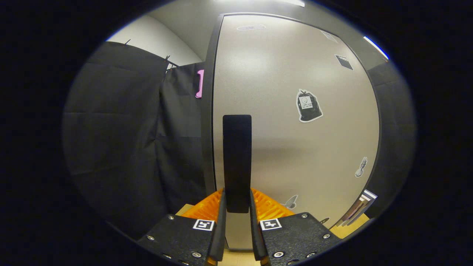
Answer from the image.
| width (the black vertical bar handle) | 0.027 m |
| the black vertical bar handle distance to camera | 0.114 m |
